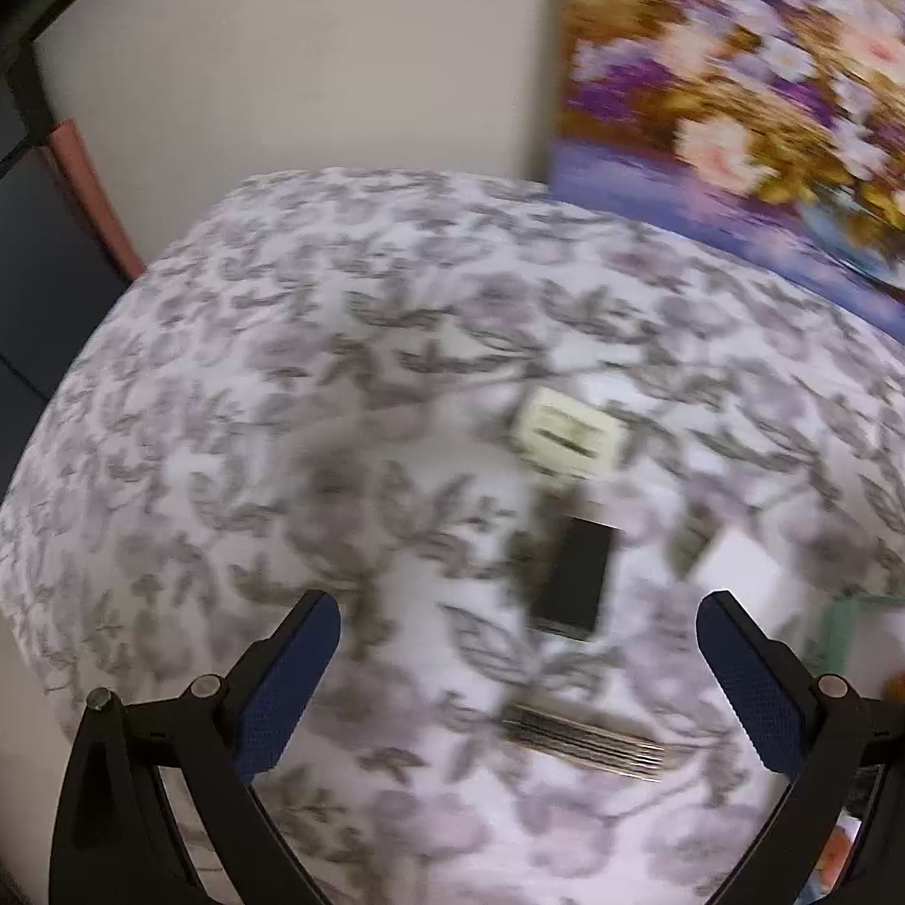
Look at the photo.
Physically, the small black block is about 5.2 cm in length.
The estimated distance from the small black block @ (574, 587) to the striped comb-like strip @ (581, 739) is 7.6 cm.
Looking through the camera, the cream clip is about 23.1 cm away.
